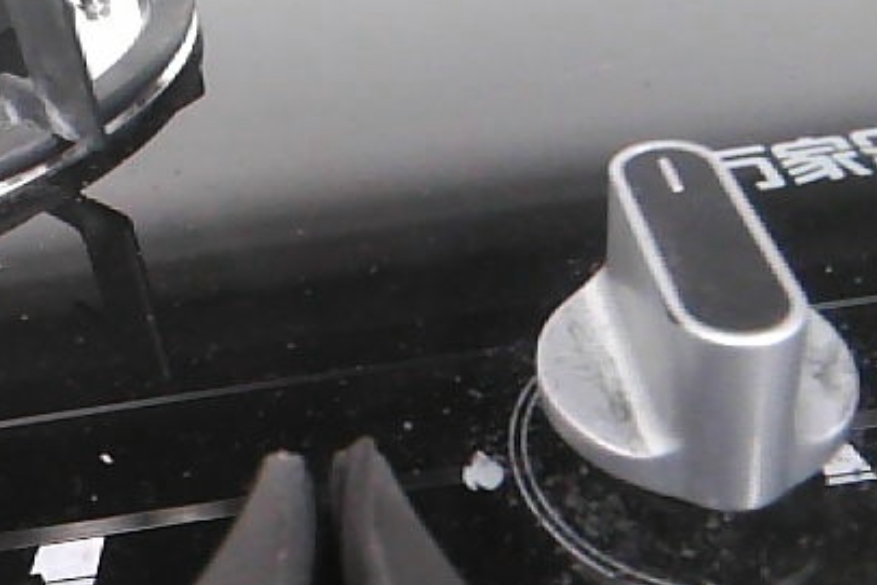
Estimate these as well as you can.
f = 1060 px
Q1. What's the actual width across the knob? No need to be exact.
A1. 37 mm.

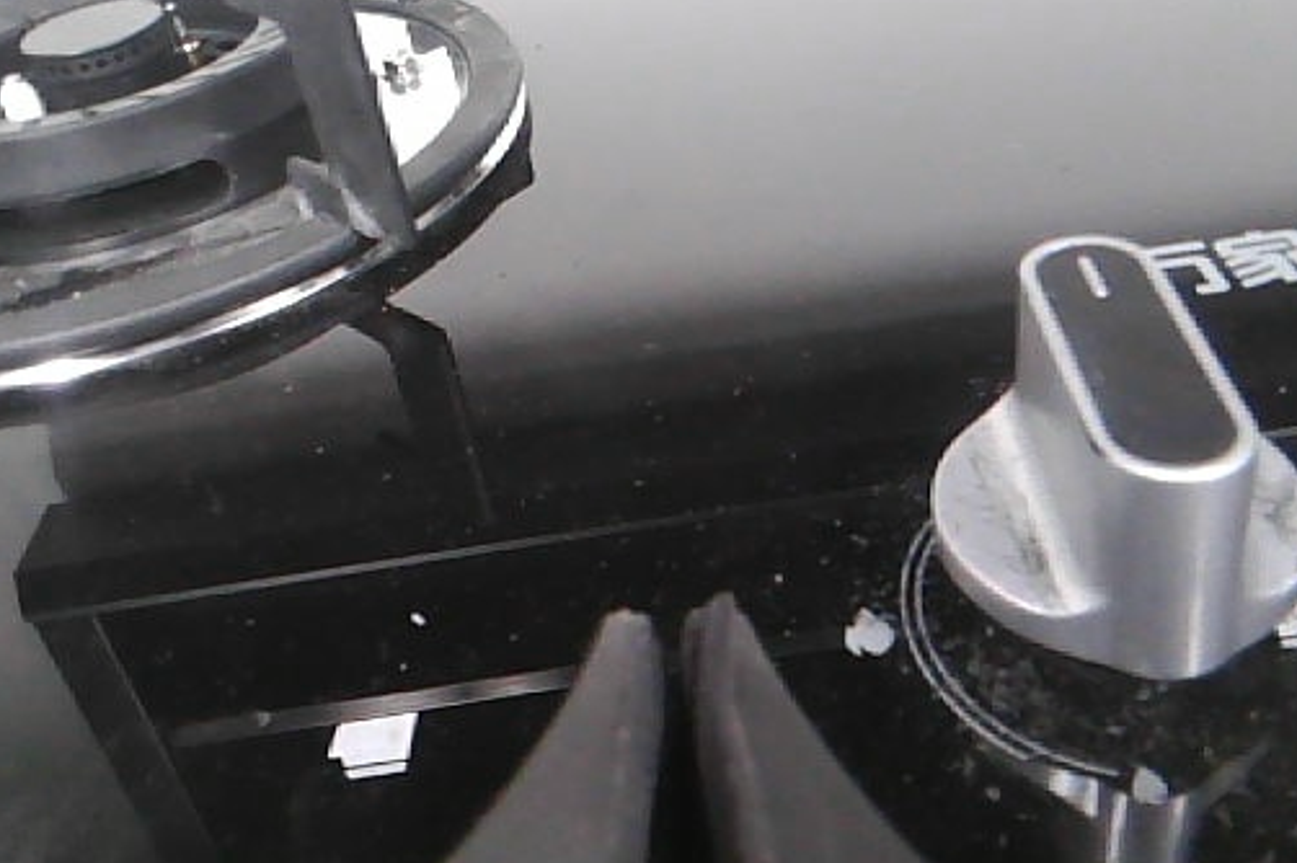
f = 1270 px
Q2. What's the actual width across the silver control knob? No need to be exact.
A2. 37 mm.

